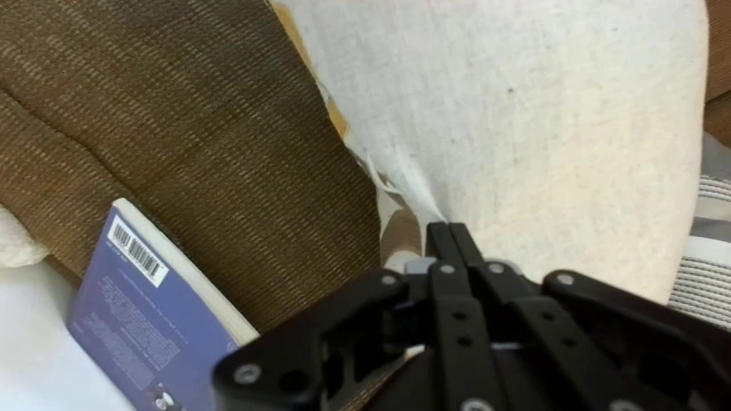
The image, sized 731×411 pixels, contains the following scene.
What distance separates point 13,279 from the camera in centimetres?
39.3

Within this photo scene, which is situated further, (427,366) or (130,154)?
(130,154)

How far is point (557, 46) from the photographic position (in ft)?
0.551

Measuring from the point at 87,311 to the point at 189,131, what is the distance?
0.199 metres

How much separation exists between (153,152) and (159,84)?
1.87 inches

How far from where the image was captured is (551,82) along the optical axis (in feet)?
0.554

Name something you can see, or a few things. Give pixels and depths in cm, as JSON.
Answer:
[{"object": "blue book", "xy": [148, 319], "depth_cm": 31.9}, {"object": "pillow", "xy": [542, 125], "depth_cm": 17.1}]

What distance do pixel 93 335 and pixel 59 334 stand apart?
5.0 cm

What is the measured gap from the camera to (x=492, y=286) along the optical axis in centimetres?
11.8

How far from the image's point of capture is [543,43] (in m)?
0.168

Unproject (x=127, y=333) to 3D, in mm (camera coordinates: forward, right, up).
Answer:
(343, -197, -104)

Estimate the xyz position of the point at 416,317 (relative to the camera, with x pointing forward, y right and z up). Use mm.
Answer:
(123, 14, -33)

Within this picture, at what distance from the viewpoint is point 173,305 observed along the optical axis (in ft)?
0.961

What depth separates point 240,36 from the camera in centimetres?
31.5

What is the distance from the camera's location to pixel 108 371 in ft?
1.282

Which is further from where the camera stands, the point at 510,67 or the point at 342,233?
the point at 342,233

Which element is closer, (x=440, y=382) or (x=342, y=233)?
(x=440, y=382)

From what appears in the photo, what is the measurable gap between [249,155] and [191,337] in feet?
0.445
